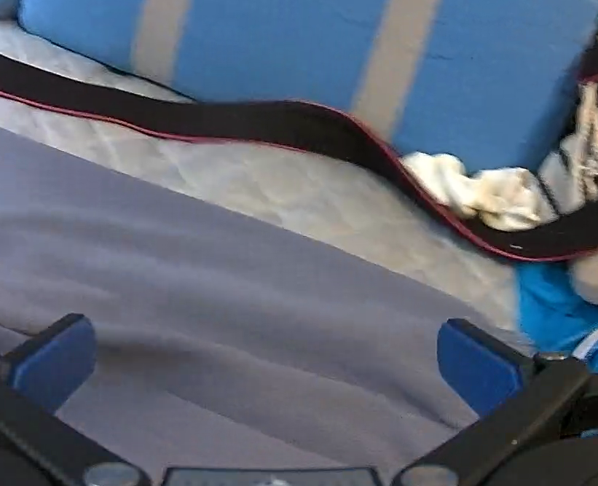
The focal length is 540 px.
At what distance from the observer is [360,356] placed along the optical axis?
323 mm

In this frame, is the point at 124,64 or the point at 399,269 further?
the point at 124,64

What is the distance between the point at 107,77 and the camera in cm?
50.5

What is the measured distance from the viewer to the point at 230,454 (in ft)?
0.835

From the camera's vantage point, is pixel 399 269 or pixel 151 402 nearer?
pixel 151 402

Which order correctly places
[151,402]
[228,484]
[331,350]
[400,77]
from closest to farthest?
[228,484] → [151,402] → [331,350] → [400,77]

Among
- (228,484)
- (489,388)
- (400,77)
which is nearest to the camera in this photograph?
(228,484)

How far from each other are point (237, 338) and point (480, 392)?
214 mm

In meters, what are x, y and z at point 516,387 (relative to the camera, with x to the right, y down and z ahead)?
(0.041, 0.028, 0.093)

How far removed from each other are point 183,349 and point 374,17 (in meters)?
0.343

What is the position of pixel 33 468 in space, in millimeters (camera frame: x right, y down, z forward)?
(-32, 29, 57)

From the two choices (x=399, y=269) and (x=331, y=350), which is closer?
(x=331, y=350)

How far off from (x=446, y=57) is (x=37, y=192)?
37.0cm

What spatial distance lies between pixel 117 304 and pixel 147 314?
0.018 m

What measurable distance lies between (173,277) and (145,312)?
3.6 cm

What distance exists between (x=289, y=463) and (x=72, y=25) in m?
0.472

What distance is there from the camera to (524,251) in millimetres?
456

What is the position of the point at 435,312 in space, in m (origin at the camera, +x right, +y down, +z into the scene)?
(0.100, 0.052, 0.388)

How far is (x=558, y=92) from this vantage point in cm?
47.1

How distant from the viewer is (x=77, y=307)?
282 mm

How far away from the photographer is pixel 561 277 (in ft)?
1.463

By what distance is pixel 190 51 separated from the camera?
48.8 centimetres

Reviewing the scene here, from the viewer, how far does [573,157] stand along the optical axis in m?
0.452
